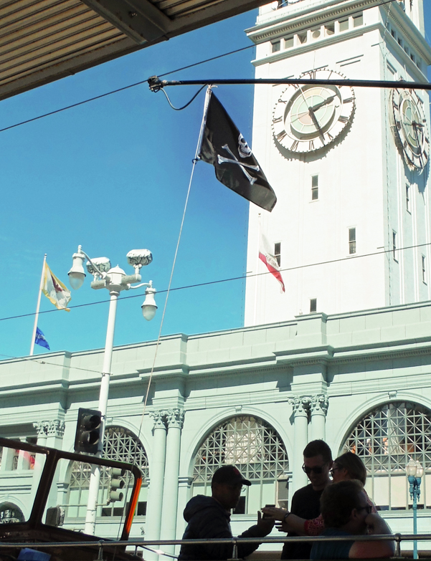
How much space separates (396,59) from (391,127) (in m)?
5.07

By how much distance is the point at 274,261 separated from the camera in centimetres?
3672

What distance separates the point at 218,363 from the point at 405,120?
803 inches

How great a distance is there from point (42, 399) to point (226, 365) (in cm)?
1022

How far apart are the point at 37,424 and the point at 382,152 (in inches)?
882

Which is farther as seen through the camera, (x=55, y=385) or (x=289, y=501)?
(x=55, y=385)

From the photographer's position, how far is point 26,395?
39113 millimetres

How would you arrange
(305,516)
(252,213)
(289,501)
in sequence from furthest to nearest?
(252,213) → (289,501) → (305,516)

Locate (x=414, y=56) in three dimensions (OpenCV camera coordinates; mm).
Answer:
(12263, -13766, 50564)

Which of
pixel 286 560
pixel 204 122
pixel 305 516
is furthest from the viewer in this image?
pixel 204 122

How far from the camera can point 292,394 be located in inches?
1246

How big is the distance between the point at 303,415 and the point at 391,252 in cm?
1440

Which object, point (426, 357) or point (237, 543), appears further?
point (426, 357)

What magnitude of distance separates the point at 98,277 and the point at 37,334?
579 inches

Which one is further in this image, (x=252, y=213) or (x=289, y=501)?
(x=252, y=213)

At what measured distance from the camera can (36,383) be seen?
38576 millimetres

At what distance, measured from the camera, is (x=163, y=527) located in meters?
32.5

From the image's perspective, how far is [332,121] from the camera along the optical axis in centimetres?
4481

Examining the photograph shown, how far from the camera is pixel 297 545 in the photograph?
5.11 metres

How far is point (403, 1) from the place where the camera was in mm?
50094

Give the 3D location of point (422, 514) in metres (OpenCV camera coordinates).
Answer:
(7.03, 7.97, 27.75)

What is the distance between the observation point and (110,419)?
3627cm

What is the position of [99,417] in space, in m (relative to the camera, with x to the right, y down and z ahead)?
(-2.30, 2.71, 16.00)
